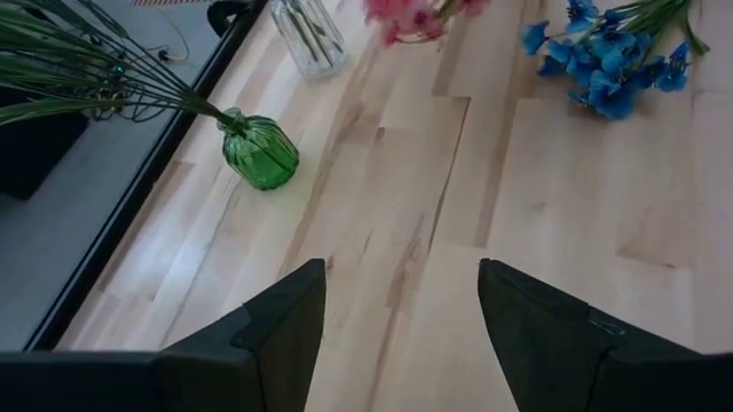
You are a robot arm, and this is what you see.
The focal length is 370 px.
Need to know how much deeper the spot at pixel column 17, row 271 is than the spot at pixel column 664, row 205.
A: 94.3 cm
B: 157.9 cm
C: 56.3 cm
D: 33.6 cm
B
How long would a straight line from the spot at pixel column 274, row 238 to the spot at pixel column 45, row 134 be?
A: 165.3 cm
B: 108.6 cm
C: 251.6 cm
C
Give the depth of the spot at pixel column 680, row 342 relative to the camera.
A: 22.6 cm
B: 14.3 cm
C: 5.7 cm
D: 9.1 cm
A
